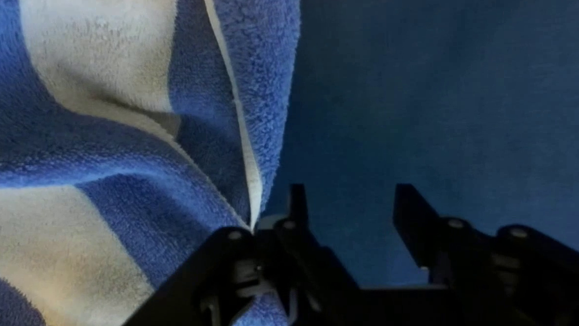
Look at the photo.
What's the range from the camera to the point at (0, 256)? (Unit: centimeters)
Somewhere near 21 cm.
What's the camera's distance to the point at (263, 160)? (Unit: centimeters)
About 17 cm from the camera.
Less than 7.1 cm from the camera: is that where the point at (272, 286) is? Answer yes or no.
No.
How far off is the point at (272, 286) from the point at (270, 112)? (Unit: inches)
roughly 3 in
